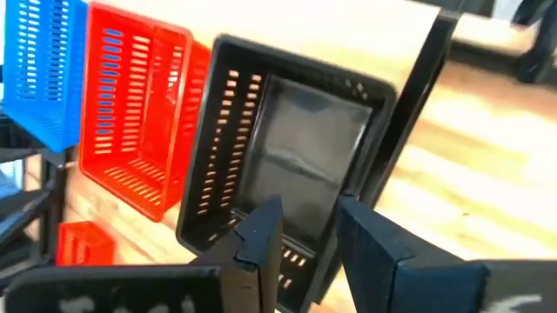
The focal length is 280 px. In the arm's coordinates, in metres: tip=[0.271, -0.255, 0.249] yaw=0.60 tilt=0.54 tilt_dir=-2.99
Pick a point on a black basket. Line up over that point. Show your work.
Black basket: pixel (256, 159)
Where the gripper would land: (395, 147)
Gap right in the image ≈ -0.094 m
Gap up in the image ≈ -0.001 m
Image right, in the arm's axes = (cos(yaw), sin(yaw)) = (cos(0.60), sin(0.60)) = (0.825, 0.565)
Image up, in the arm's axes = (-sin(yaw), cos(yaw)) = (-0.565, 0.825)
Move = gap right · image right + gap up · image up = -0.094 · (0.825, 0.565) + (-0.001) · (-0.565, 0.825) = (-0.077, -0.054) m
New position = tip + move = (0.271, -0.255) + (-0.077, -0.054) = (0.194, -0.309) m
Distance to move = √((-0.077)² + (-0.054)²) = 0.094 m
Lined up before the move (within 0.02 m)? 0.094 ≥ 0.02, so no
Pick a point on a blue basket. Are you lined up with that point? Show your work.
Blue basket: pixel (45, 22)
Where the gripper would land: (395, 147)
Gap right in the image ≈ -0.377 m
Gap up in the image ≈ 0.148 m
Image right, in the arm's axes = (cos(yaw), sin(yaw)) = (cos(0.60), sin(0.60)) = (0.825, 0.565)
Image up, in the arm's axes = (-sin(yaw), cos(yaw)) = (-0.565, 0.825)
Move = gap right · image right + gap up · image up = -0.377 · (0.825, 0.565) + 0.148 · (-0.565, 0.825) = (-0.395, -0.091) m
New position = tip + move = (0.271, -0.255) + (-0.395, -0.091) = (-0.124, -0.346) m
Distance to move = √((-0.395)² + (-0.091)²) = 0.405 m
Lined up (within 0.02 m)? 0.405 ≥ 0.02, so no
